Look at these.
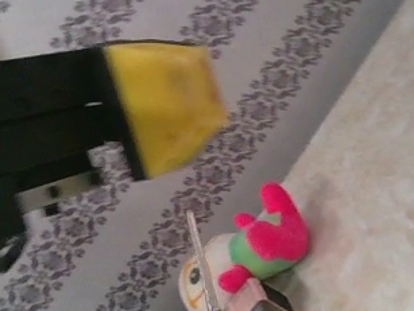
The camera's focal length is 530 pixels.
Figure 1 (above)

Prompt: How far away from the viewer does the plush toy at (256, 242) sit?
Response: About 0.575 m

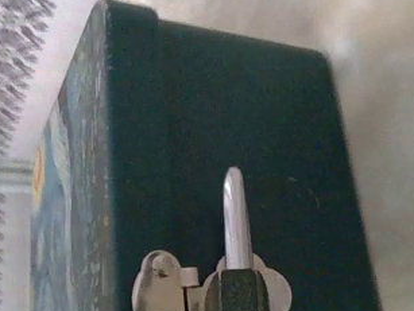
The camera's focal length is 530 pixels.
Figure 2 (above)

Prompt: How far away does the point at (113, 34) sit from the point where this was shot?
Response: About 0.145 m

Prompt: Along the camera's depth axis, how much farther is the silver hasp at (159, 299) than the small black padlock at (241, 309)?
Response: About 0.024 m

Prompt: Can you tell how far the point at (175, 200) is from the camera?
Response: About 0.134 m

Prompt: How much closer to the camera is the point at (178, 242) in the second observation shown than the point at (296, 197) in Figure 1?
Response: 0.583 m

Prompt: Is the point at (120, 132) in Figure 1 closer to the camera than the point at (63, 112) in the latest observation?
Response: No

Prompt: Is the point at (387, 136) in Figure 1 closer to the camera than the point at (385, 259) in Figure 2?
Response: No

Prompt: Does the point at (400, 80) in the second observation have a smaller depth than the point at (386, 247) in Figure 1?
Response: Yes

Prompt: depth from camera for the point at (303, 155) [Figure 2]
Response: About 0.158 m

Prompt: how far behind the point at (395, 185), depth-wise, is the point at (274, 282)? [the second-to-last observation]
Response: About 0.086 m

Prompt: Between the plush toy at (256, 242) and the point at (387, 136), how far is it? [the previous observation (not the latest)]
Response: About 0.198 m

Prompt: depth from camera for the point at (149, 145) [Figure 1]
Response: About 0.222 m

